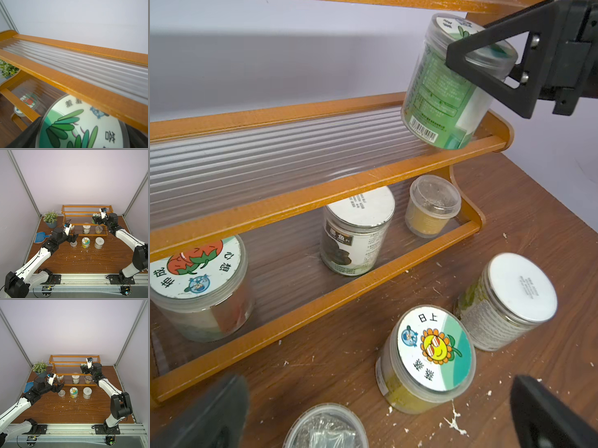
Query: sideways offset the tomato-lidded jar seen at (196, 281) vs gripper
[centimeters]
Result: 15.3 cm to the left
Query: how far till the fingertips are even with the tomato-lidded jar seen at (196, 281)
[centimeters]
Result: 12.7 cm
